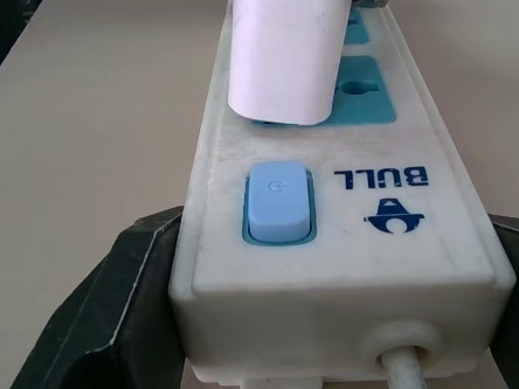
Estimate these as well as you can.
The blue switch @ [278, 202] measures 1.1 cm across.
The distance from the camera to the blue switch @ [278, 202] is 8.1 cm.
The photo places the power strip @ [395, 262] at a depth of 7.4 cm.
